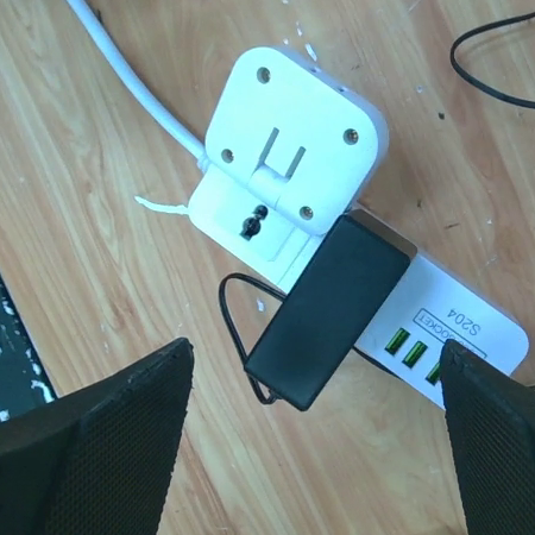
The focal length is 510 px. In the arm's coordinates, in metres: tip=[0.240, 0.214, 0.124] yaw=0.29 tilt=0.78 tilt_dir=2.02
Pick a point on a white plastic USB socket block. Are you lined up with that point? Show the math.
White plastic USB socket block: pixel (296, 143)
Spot straight below the gripper: (333, 328)
Gap right in the image ≈ -0.017 m
Gap up in the image ≈ 0.067 m
Image right, in the arm's axes = (cos(yaw), sin(yaw)) = (cos(0.29), sin(0.29)) = (0.958, 0.286)
Image up, in the arm's axes = (-sin(yaw), cos(yaw)) = (-0.286, 0.958)
Move = gap right * image right + gap up * image up = -0.017 * (0.958, 0.286) + 0.067 * (-0.286, 0.958) = (-0.035, 0.059) m
New position = tip + move = (0.240, 0.214) + (-0.035, 0.059) = (0.205, 0.273) m
Distance to move = sqrt((-0.035)^2 + 0.059^2) = 0.069 m
Lined up (within 0.02 m)? 0.069 >= 0.02, so no
